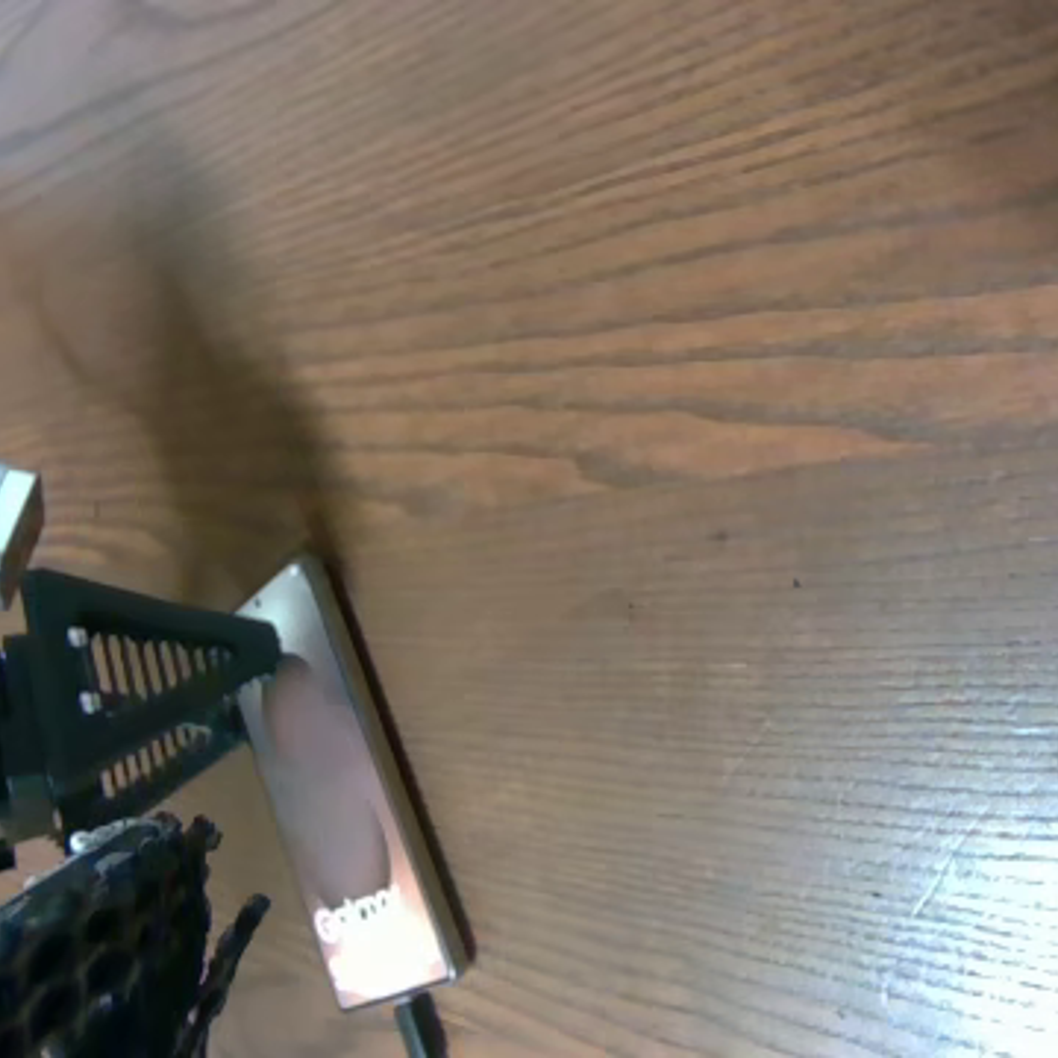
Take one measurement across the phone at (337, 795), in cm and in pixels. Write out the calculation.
Actual size ≈ 15.8 cm
Opposite edges: (263, 589), (409, 995)
Size in the image = √((409 - 263)² + (995 - 589)²) = 431 px
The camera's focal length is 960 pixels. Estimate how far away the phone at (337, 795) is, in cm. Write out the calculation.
Distance = focal length · actual size / size in the image = 960 · 15.8 / 431 = 35.2 cm
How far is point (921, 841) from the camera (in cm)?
23.2
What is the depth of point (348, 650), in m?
0.347
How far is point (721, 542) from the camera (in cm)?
26.1
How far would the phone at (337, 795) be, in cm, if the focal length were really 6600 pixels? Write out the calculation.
Distance = focal length · actual size / size in the image = 6600 · 15.8 / 431 = 241.9 cm
